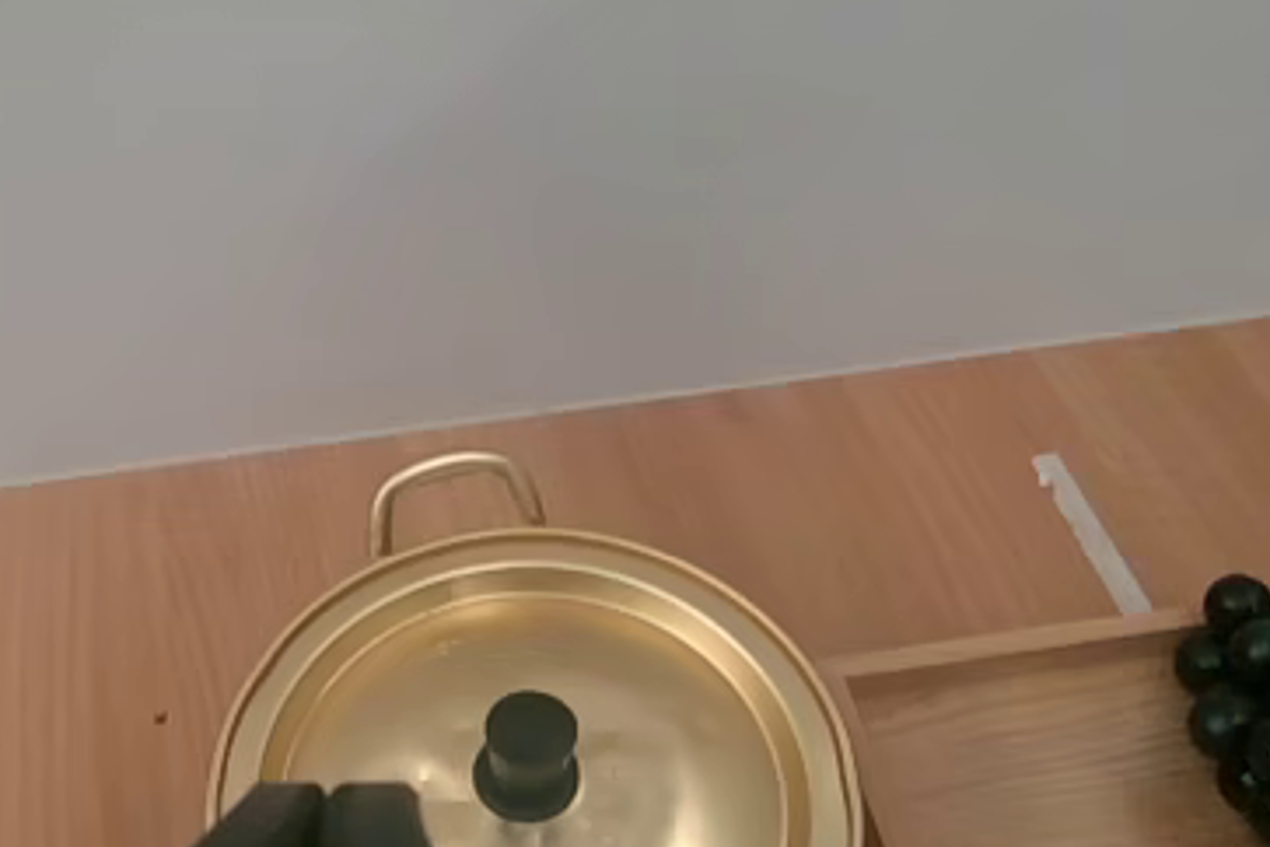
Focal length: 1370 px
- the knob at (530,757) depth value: 33.3 cm
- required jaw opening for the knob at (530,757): 2.5 cm
